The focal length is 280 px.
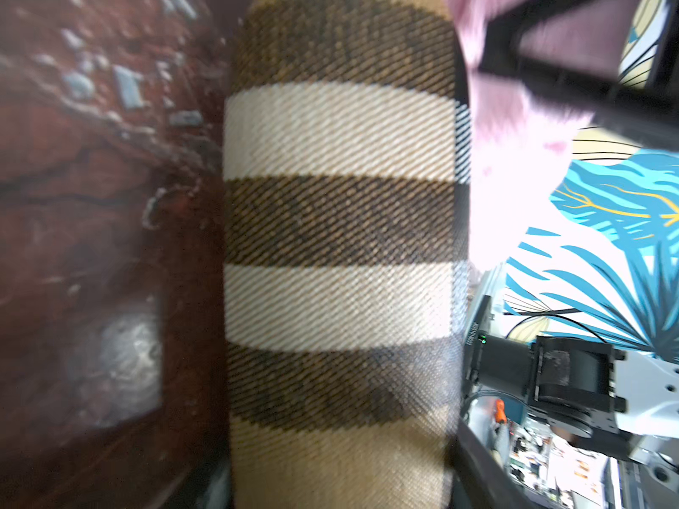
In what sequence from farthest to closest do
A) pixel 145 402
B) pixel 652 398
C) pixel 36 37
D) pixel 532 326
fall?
pixel 532 326, pixel 652 398, pixel 145 402, pixel 36 37

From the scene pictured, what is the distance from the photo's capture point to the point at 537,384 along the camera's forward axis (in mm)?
348

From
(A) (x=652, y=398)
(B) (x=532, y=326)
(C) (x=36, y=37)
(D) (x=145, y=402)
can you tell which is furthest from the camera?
(B) (x=532, y=326)

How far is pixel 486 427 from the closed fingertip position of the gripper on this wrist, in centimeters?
52.5

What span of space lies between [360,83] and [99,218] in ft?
0.196

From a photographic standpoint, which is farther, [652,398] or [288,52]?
[652,398]

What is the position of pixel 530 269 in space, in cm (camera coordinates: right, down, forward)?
(41.4, 3.1, 60.8)

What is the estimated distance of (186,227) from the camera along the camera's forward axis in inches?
2.89

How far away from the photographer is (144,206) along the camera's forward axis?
6.6cm

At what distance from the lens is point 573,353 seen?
341 millimetres

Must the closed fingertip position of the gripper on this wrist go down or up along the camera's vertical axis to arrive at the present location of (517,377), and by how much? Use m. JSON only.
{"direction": "down", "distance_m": 0.097}

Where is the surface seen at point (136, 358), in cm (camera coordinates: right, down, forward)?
(-4.8, 2.3, 6.8)

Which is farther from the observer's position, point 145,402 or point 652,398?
point 652,398

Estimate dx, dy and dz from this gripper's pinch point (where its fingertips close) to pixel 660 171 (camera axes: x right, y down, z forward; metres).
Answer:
(0.494, -0.169, 0.333)

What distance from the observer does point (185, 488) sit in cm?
6.3

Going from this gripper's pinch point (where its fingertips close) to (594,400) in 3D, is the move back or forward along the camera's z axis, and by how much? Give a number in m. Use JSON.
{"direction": "forward", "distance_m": 0.219}

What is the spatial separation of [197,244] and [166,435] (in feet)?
0.156

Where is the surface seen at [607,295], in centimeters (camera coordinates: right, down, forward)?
(51.7, 7.4, 53.7)

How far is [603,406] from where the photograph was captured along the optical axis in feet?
1.018

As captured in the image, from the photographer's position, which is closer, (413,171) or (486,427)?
(413,171)

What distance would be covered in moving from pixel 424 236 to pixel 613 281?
2.214 feet

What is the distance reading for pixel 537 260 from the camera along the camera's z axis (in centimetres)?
59.1

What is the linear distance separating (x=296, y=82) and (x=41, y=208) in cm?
5.3

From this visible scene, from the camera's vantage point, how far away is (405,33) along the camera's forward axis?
60 mm

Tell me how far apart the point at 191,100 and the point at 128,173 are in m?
0.023

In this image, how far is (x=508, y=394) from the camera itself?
378 millimetres

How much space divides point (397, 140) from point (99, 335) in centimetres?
7.5
